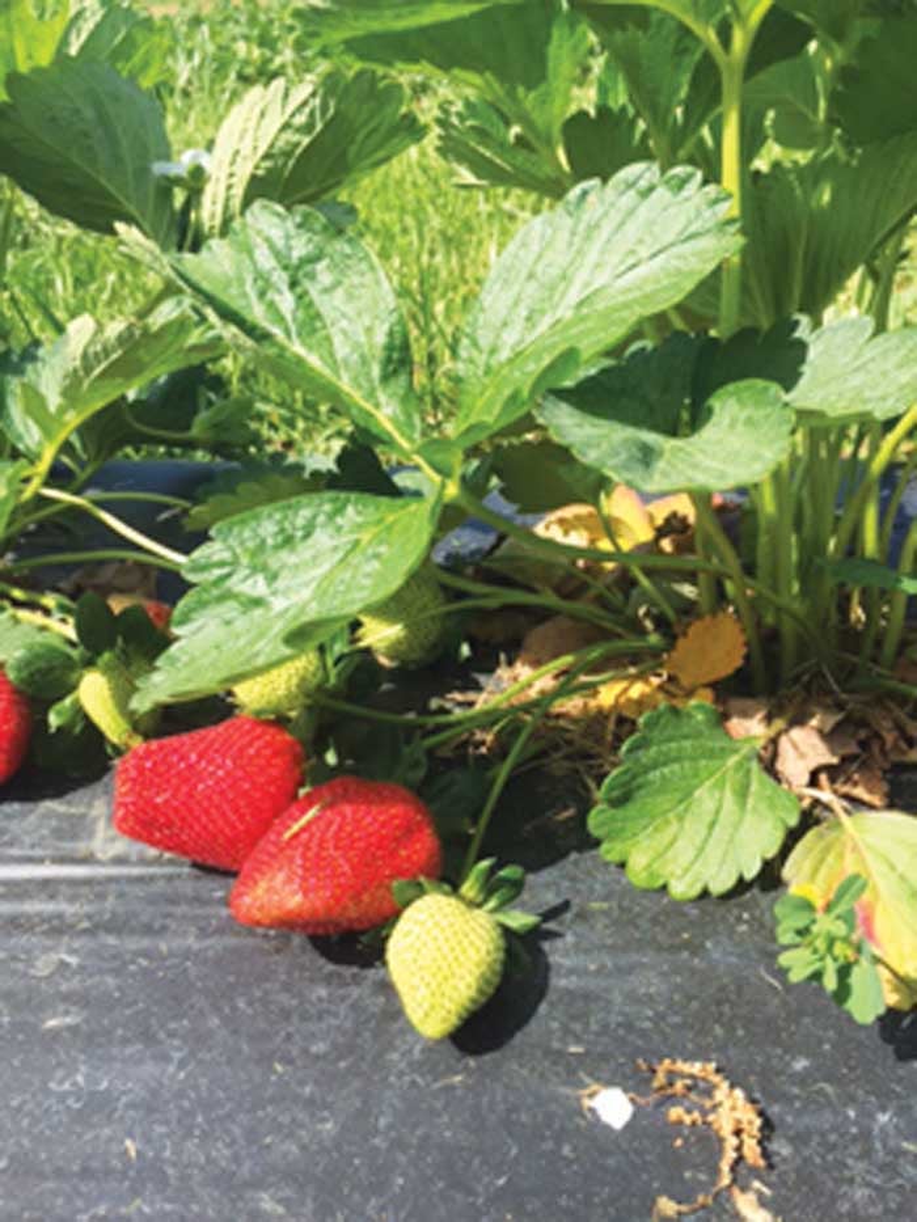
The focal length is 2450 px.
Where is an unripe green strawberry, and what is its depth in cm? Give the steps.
Position in the image: (444, 962)
Edge pixels: (434, 1039), (452, 896)
Size in the image = √((452 - 434)² + (1039 - 896)²) = 144 px
Actual size ≈ 3.0 cm
Depth = focal length · actual size / size in the image = 2450 · 3.0 / 144 = 51.0 cm
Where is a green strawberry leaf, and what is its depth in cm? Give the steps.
Position in the image: (284, 584)
Edge pixels: (135, 702), (436, 500)
Size in the image = √((436 - 135)² + (702 - 500)²) = 362 px
Actual size ≈ 7.2 cm
Depth = focal length · actual size / size in the image = 2450 · 7.2 / 362 = 48.7 cm
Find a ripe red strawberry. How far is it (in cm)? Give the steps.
Position in the image: (337, 858)
Edge pixels: (232, 910), (429, 814)
Size in the image = √((429 - 232)² + (910 - 814)²) = 219 px
Actual size ≈ 4.7 cm
Depth = focal length · actual size / size in the image = 2450 · 4.7 / 219 = 52.6 cm
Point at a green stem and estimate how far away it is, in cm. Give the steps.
Position in the image: (584, 552)
Edge pixels: (456, 502), (723, 575)
Size in the image = √((723 - 456)² + (575 - 502)²) = 277 px
Actual size ≈ 6.2 cm
Depth = focal length · actual size / size in the image = 2450 · 6.2 / 277 = 54.8 cm
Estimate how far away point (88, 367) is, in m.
0.567
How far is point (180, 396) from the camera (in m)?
0.688
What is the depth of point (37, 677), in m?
0.591
